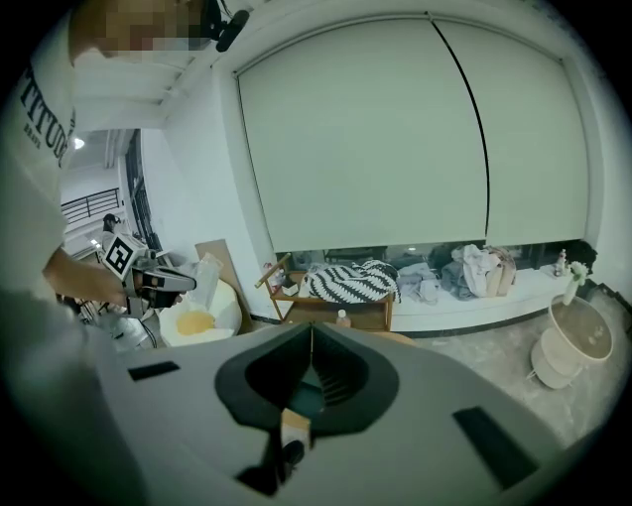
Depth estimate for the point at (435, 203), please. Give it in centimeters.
The point at (435, 203) sits about 80.8 centimeters away.
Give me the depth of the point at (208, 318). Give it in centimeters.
Roughly 127.2 centimeters.
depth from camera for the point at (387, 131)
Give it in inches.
It's 29.1 inches away.
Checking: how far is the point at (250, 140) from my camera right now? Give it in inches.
41.0 inches or so.
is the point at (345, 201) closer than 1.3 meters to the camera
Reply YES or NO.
YES
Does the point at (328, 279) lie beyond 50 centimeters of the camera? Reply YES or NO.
YES
